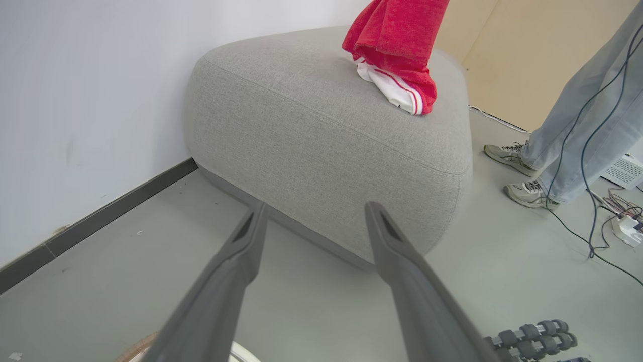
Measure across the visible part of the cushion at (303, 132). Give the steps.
Real size ≈ 50.5 cm
Edges: (184, 100), (471, 177)
Size in pixels = √((471 − 184)² + (177 − 100)²) = 297 px
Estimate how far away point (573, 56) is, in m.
1.22
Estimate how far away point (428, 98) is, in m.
0.39
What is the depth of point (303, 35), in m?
0.57
